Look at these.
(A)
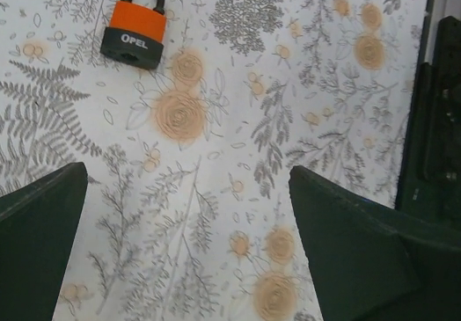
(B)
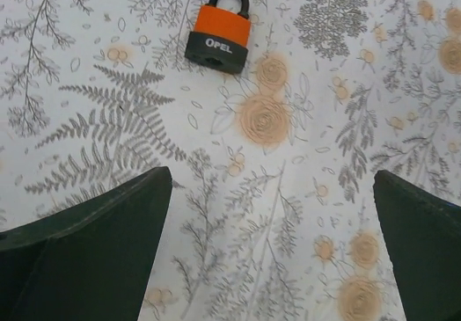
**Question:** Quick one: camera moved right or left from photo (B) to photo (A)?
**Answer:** right

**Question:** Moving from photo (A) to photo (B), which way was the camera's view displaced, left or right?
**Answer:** left

